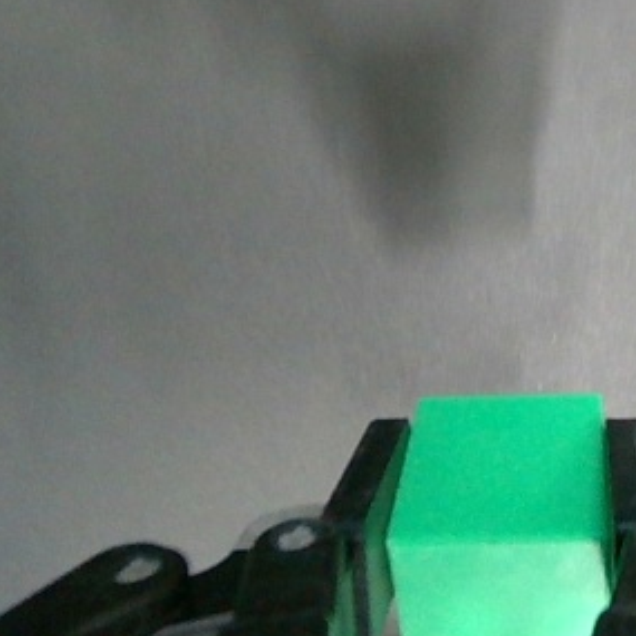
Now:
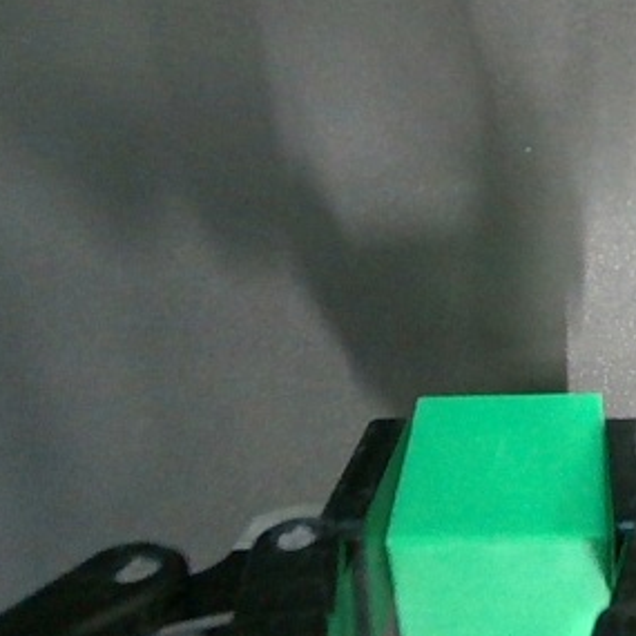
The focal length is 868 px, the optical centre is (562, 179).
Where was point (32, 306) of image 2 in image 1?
[56, 490]
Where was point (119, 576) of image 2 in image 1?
on the gripper
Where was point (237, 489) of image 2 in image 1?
hidden
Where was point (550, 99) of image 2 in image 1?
[430, 387]
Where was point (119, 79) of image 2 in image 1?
[131, 362]
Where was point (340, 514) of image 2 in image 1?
on the gripper
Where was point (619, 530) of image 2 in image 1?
on the gripper
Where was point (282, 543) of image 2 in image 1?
on the gripper
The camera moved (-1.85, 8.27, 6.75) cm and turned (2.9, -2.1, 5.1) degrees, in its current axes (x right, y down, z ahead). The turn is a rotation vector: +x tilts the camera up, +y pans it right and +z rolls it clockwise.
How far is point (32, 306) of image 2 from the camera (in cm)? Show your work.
In image 1: (56, 490)
Lens distortion: too large to triangulate
Depth ≈ 16.3 cm
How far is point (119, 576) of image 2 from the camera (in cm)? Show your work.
In image 1: it moves with the camera, so can't triangulate
Depth ≈ 10.7 cm
